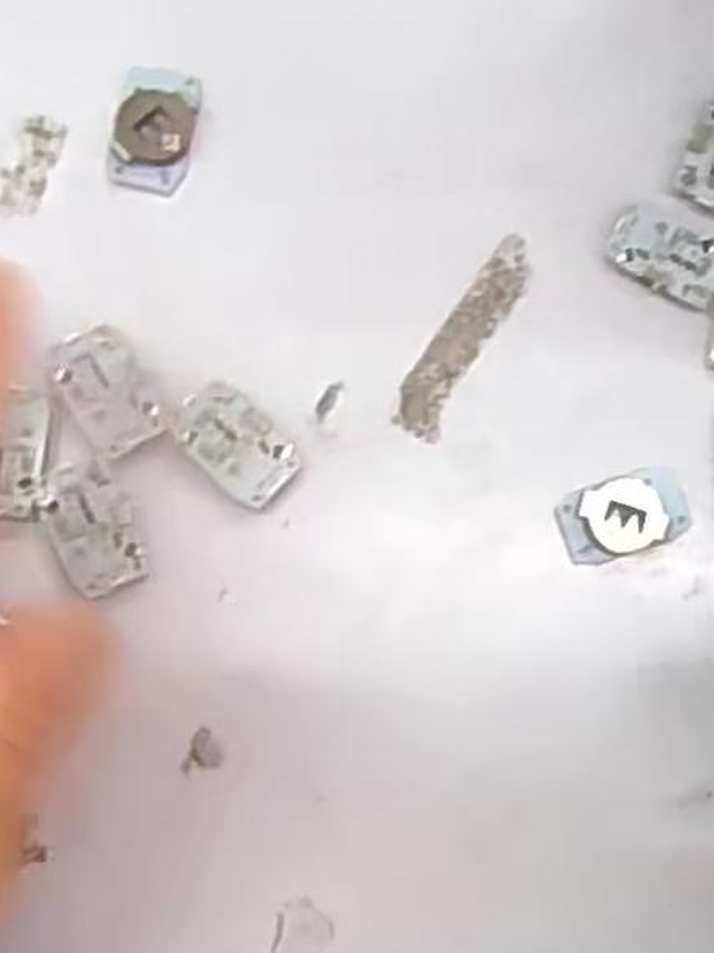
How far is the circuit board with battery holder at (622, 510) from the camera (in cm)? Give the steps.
Edges: (559, 532), (685, 497)
Physical size ≈ 3.1 cm
Size in pixels = √((685 - 559)² + (532 - 497)²) = 131 px
Focal length ≈ 1130 px
Depth = focal length · physical size / size in pixels = 1130 · 3.1 / 131 = 26.7 cm
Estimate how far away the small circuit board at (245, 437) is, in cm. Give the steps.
Edges: (186, 396), (282, 492)
Physical size ≈ 3.1 cm
Size in pixels = √((282 - 186)² + (492 - 396)²) = 136 px
Depth = focal length · physical size / size in pixels = 1130 · 3.1 / 136 = 25.8 cm
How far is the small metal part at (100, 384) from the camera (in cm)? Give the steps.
Edges: (74, 334), (139, 447)
Physical size ≈ 3.0 cm
Size in pixels = √((139 - 74)² + (447 - 334)²) = 130 px
Depth = focal length · physical size / size in pixels = 1130 · 3.0 / 130 = 26.1 cm
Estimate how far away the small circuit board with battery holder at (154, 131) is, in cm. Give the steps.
Edges: (166, 68), (138, 191)
Physical size ≈ 3.0 cm
Size in pixels = √((166 - 138)² + (191 - 68)²) = 126 px
Depth = focal length · physical size / size in pixels = 1130 · 3.0 / 126 = 26.9 cm
